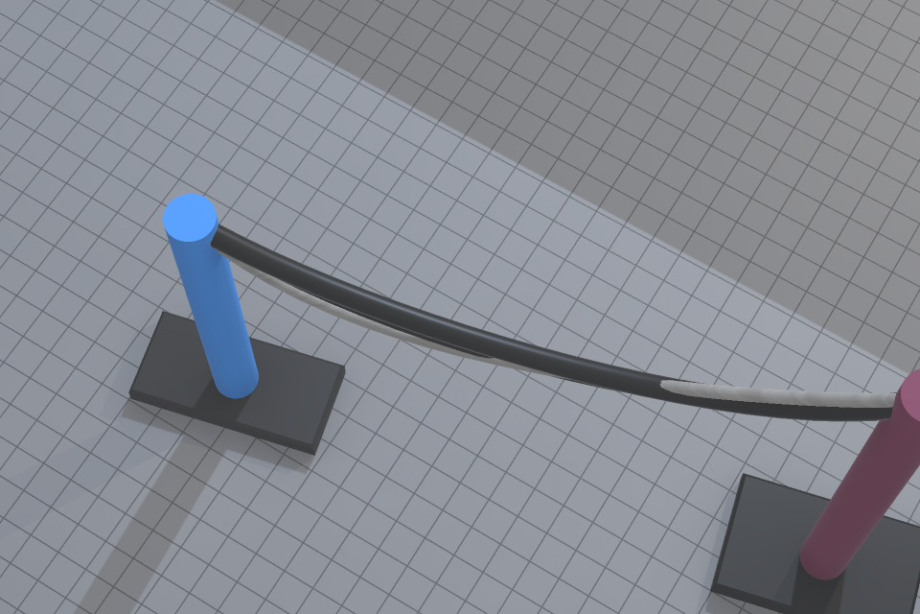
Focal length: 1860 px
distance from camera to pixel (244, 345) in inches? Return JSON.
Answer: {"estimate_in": 41.2}
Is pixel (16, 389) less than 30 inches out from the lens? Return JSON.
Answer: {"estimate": false}
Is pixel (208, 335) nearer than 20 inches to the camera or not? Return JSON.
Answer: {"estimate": false}
